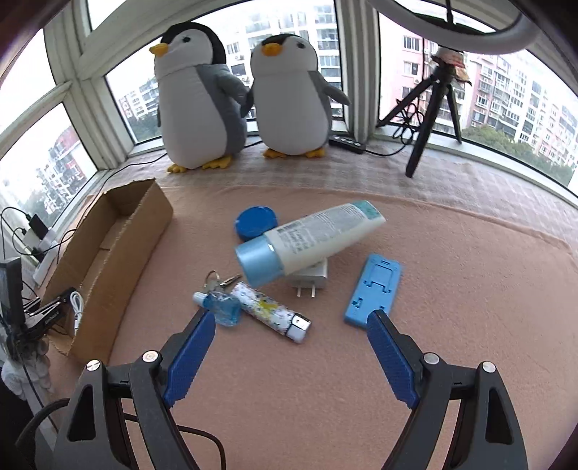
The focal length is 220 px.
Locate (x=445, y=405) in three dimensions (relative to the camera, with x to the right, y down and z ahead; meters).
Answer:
(0.047, 0.046, 0.043)

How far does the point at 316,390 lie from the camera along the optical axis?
0.157m

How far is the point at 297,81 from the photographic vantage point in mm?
250

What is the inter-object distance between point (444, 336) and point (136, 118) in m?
0.826

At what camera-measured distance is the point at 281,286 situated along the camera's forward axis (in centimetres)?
21.8

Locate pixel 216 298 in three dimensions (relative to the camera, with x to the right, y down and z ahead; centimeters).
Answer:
(-6.9, 4.4, 19.8)

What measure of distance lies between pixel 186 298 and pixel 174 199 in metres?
0.195

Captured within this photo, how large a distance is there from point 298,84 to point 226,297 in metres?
0.294

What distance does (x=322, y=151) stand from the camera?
346 mm

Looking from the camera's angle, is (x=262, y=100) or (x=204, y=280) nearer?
(x=204, y=280)

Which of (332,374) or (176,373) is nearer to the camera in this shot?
(176,373)

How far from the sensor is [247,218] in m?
0.261

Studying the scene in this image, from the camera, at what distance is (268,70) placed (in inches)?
9.57

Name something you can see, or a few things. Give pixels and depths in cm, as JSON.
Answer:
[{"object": "patterned lighter", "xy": [270, 312], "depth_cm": 19.2}]

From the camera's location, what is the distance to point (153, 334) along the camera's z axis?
20.0 cm

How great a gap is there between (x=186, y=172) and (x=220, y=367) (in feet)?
1.193

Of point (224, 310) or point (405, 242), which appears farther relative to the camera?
point (405, 242)

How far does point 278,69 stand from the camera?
23.8 cm
